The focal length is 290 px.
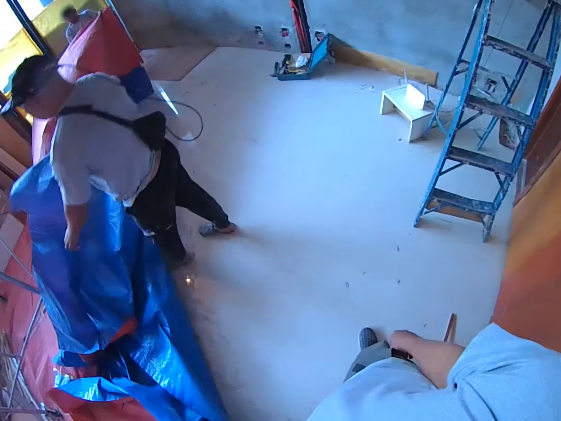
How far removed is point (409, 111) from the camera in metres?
1.77

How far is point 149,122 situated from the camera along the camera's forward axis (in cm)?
96.0

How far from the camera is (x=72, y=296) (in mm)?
1459

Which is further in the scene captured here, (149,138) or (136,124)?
(149,138)

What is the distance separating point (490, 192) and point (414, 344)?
2.30 m

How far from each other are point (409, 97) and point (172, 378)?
7.764 ft

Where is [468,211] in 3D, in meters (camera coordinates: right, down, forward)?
(1.084, -0.014, 1.391)

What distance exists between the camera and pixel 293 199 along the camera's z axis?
1.99 m

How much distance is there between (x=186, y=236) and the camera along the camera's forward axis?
194.8 centimetres

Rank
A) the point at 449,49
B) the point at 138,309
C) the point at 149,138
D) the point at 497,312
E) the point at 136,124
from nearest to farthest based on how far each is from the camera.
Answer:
the point at 136,124 < the point at 149,138 < the point at 497,312 < the point at 138,309 < the point at 449,49

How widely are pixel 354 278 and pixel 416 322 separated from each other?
0.47m

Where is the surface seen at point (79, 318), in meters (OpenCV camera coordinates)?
(-1.306, 0.653, 1.392)

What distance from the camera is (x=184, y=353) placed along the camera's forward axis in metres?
1.37

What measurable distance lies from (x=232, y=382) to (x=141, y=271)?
0.88 m

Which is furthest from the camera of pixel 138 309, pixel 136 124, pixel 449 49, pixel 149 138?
pixel 449 49

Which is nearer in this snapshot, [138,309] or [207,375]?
[207,375]

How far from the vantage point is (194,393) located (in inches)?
48.49

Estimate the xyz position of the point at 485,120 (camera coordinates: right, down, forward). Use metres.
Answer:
(1.395, -0.657, 1.519)

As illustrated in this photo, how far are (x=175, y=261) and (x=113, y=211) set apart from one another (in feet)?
1.77

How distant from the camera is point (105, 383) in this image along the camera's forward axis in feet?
3.56

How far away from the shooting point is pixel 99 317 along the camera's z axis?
1.41 metres

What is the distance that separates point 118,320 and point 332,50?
2.88 meters
